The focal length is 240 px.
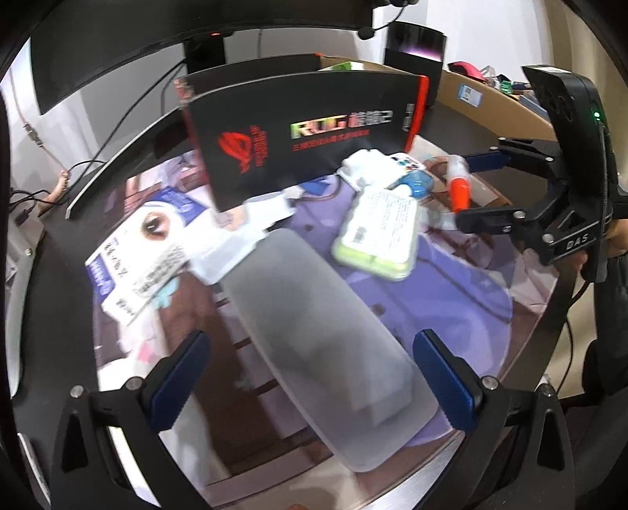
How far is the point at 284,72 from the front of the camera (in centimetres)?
30.2

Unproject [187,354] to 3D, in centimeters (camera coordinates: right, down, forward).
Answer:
(-5.1, 4.0, 8.2)

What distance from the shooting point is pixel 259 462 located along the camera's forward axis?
0.09m

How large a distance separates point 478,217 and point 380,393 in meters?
0.12

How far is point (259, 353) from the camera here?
0.13 m

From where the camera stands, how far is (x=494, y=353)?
0.395 ft

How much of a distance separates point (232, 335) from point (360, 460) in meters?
0.10

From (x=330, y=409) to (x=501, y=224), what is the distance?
144mm

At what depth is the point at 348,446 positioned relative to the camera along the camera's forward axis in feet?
0.30

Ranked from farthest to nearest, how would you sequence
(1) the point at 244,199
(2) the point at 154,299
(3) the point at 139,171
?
(3) the point at 139,171, (1) the point at 244,199, (2) the point at 154,299

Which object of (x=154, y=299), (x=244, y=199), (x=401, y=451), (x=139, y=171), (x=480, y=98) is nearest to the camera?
(x=401, y=451)

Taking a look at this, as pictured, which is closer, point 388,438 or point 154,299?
point 388,438

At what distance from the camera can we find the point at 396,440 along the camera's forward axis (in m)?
0.09

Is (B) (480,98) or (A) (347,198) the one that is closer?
(A) (347,198)

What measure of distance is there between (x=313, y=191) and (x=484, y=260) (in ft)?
0.54

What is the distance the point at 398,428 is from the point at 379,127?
24.8 centimetres

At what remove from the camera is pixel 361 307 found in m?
0.14

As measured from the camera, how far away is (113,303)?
115mm

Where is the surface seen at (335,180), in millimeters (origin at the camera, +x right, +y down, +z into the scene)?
(21, -71, 226)

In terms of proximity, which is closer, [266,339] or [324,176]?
[266,339]

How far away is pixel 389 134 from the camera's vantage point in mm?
226

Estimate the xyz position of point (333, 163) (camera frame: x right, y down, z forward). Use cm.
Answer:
(1.9, -8.8, 22.1)

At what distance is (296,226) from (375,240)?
0.211 feet
